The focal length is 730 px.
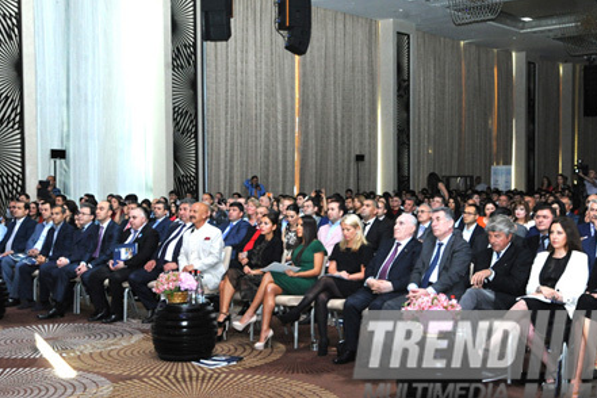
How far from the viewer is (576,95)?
28.1 meters

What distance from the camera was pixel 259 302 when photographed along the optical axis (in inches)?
260

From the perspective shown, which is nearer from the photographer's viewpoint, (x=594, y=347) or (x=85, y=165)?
(x=594, y=347)

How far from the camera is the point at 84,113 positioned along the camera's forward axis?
14.3 meters

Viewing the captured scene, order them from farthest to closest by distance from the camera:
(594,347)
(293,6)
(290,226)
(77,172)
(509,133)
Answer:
(509,133) > (77,172) > (293,6) > (290,226) > (594,347)

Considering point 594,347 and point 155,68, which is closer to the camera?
point 594,347

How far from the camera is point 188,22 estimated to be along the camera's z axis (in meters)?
14.9

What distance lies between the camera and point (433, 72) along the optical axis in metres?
21.7

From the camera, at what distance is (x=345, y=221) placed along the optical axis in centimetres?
646

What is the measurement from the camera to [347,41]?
62.8ft

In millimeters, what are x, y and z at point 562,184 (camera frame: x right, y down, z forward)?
(7166, -385, 19855)

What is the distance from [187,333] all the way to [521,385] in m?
2.61

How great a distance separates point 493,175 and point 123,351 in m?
19.7

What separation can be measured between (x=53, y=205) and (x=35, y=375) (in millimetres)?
4069

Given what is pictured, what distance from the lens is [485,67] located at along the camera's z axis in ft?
78.5

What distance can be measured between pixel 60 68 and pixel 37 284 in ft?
20.2

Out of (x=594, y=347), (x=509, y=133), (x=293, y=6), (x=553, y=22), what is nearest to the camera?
(x=594, y=347)

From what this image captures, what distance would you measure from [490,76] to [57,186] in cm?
1546

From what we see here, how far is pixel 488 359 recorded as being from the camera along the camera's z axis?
5.31 m

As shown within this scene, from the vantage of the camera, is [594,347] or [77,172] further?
[77,172]

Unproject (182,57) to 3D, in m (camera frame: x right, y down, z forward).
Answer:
(-2.35, -2.86, 14.88)

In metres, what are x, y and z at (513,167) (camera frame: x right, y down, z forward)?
(7.49, -1.11, 25.47)

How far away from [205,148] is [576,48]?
11394 mm
